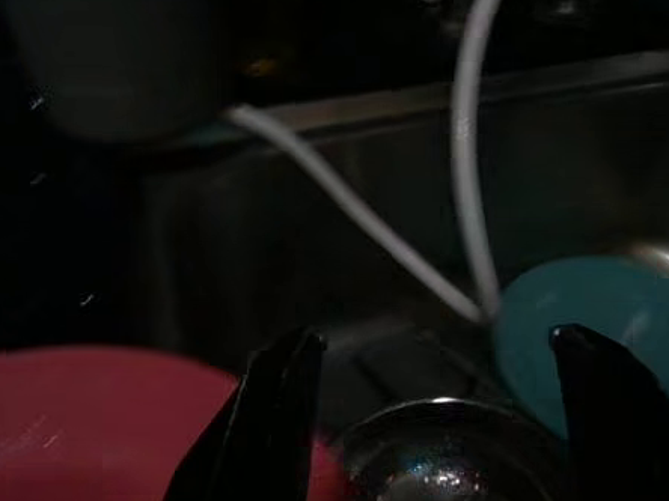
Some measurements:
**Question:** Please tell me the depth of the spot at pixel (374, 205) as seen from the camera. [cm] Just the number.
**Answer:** 43.8

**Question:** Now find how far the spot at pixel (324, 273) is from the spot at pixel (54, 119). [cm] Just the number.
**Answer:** 19.4

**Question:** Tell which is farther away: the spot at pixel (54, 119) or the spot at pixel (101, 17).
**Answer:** spot at pixel (54, 119)

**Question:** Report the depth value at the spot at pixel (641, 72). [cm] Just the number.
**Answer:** 45.7

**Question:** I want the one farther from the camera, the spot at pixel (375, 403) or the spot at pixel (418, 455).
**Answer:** spot at pixel (375, 403)

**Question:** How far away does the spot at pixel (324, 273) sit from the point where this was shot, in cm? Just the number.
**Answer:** 44.8

